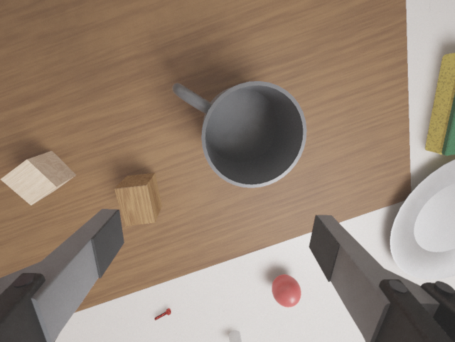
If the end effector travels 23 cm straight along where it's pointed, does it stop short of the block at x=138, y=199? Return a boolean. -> false
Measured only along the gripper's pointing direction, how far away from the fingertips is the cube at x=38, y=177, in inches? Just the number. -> 4
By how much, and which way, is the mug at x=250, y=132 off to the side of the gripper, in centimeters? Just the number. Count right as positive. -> +4
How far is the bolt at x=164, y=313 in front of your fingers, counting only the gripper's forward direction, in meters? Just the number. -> 0.14
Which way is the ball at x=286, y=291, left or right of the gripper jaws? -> right
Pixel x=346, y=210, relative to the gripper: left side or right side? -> right
